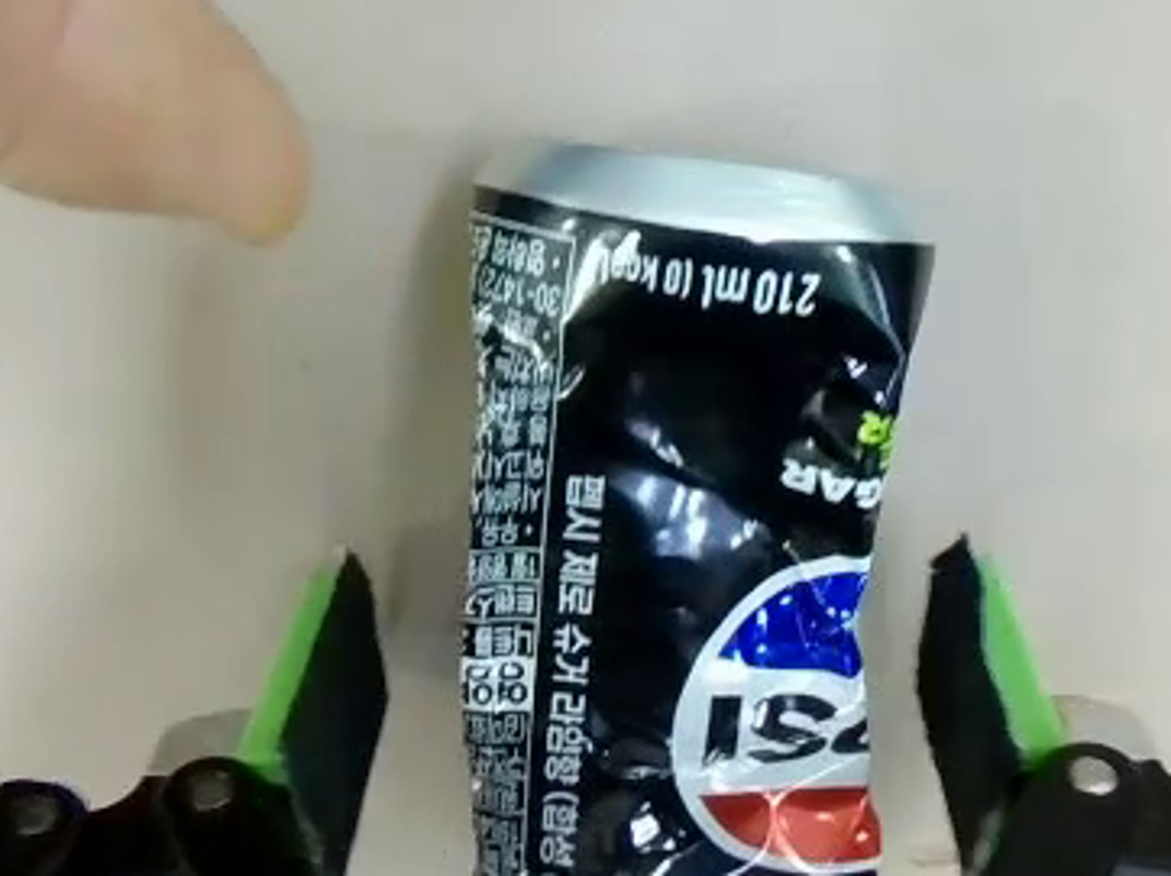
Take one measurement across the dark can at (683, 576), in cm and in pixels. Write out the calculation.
Real size: about 4.1 cm
Edges: (469, 572), (866, 581)
Apparent size = sqrt((866 - 469)^2 + (581 - 572)^2) = 397 px
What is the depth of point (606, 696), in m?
0.116
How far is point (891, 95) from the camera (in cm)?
15.5
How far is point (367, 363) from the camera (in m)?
0.153
